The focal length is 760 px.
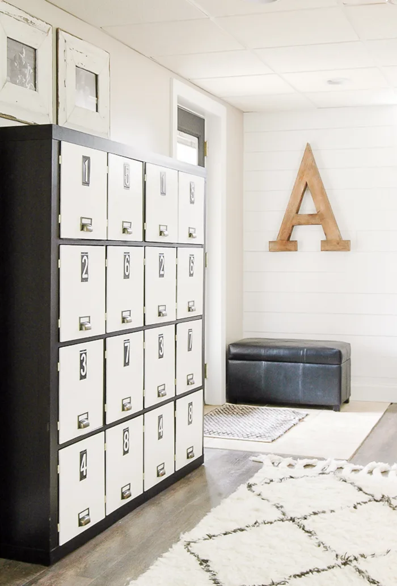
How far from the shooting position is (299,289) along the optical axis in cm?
633

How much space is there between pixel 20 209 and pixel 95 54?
1.46m

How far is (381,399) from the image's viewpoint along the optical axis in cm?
611

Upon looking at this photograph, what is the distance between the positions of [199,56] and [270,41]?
1.78ft

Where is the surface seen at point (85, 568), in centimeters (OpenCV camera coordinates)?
(-41, 101, 278)

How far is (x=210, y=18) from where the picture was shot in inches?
151

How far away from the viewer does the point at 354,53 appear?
14.7 ft

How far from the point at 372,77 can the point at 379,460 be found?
255 cm

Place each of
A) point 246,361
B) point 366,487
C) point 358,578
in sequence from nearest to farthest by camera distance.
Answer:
point 358,578
point 366,487
point 246,361

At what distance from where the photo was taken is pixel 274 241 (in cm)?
635

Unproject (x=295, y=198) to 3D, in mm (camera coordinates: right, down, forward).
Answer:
(797, -779, 6242)

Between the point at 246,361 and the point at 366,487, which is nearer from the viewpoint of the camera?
the point at 366,487

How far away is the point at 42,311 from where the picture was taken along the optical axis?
2799 millimetres

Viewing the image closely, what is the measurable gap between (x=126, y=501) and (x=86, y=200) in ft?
4.39

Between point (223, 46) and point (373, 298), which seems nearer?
point (223, 46)

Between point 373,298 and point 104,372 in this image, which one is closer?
point 104,372

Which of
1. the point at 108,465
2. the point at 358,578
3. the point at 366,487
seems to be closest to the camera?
the point at 358,578

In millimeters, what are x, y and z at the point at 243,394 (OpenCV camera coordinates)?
(353, 797, 5930)

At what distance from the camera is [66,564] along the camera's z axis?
2.82 m

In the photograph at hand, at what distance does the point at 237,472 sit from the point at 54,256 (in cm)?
180

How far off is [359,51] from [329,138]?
1.79 meters

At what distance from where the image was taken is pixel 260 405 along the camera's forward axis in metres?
5.93

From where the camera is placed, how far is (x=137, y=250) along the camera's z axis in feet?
11.2
